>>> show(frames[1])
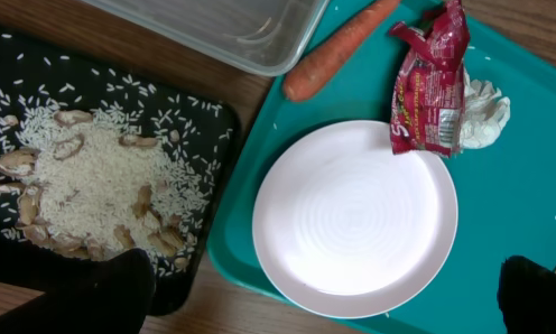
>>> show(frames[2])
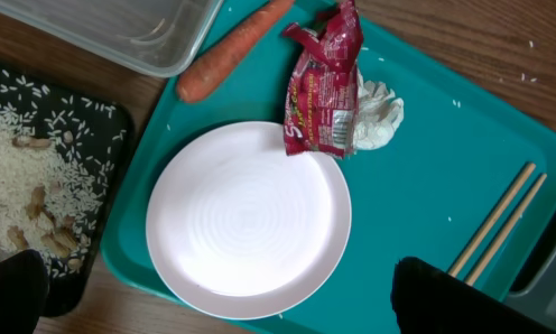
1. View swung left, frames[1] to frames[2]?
no
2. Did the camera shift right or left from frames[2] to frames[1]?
left
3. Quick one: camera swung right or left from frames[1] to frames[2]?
right
